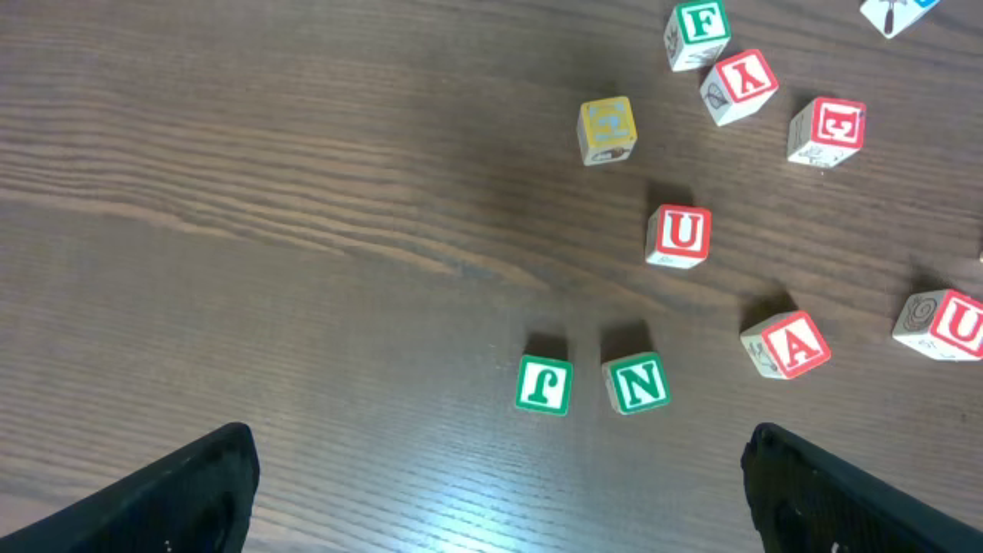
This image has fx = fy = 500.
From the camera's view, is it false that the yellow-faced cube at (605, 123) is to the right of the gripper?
No
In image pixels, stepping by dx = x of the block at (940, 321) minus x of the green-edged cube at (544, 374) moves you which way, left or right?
Right
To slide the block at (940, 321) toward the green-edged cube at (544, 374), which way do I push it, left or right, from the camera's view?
Left
